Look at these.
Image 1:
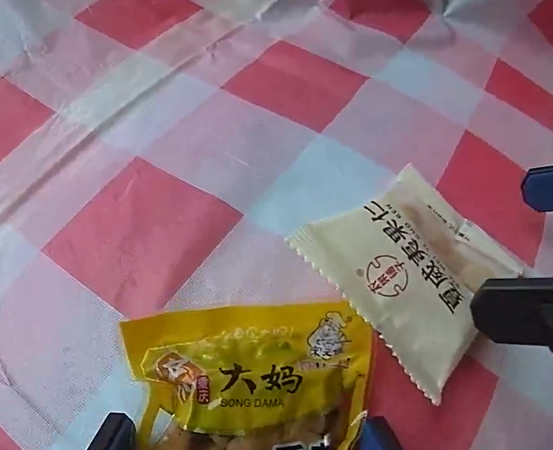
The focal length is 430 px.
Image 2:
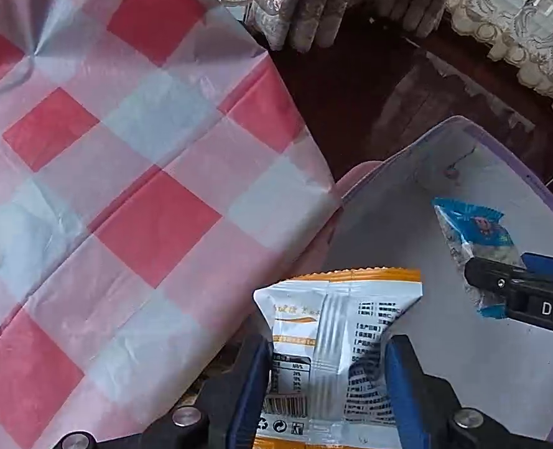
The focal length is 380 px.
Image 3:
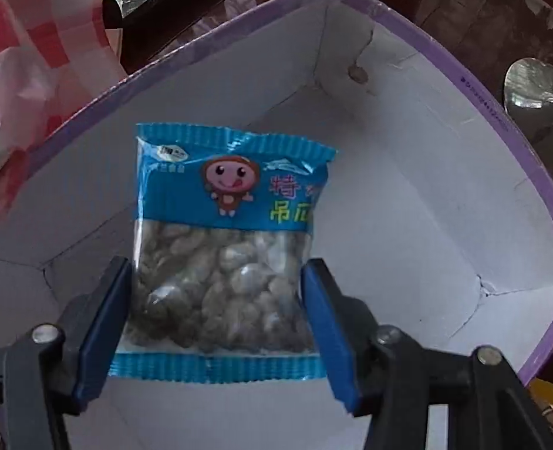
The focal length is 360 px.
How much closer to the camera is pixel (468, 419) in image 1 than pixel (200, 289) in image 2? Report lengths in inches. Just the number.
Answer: 2.8
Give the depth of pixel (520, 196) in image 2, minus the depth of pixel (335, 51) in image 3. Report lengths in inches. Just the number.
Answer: 5.0
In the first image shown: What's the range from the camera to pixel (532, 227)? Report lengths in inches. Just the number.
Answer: 6.8
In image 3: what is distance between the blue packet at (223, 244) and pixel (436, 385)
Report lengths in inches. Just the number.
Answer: 3.2
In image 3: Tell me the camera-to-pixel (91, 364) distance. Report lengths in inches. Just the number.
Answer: 2.9
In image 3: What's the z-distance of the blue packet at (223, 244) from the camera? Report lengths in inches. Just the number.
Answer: 4.8
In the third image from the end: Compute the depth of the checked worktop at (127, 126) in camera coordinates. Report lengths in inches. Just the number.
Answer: 7.2
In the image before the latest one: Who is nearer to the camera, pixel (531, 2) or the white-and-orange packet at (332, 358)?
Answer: white-and-orange packet at (332, 358)
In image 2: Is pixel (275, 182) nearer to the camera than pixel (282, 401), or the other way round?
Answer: pixel (282, 401)
